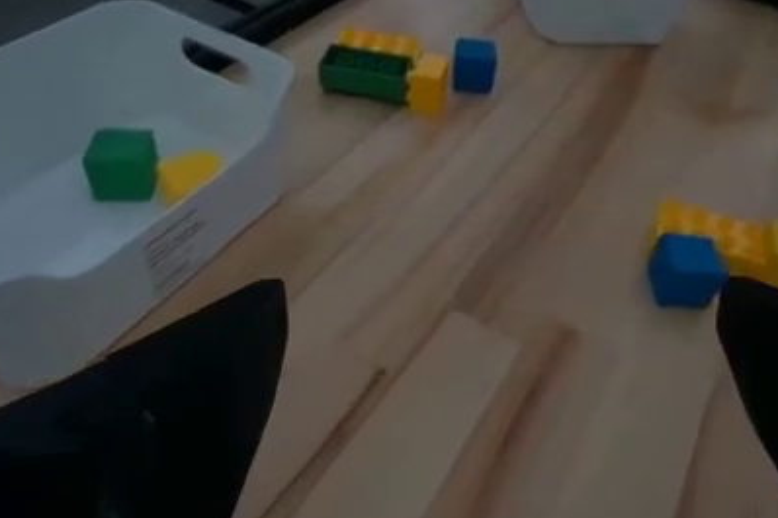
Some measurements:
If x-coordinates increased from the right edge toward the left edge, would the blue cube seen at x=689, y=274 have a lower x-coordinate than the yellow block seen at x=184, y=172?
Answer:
Yes
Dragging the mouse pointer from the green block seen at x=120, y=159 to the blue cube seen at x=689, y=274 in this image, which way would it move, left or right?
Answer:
Right
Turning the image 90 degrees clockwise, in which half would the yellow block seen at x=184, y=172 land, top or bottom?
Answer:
Top
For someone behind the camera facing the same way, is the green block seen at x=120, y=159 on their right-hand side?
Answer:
No
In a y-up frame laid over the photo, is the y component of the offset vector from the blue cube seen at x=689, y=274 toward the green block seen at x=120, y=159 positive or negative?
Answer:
Positive
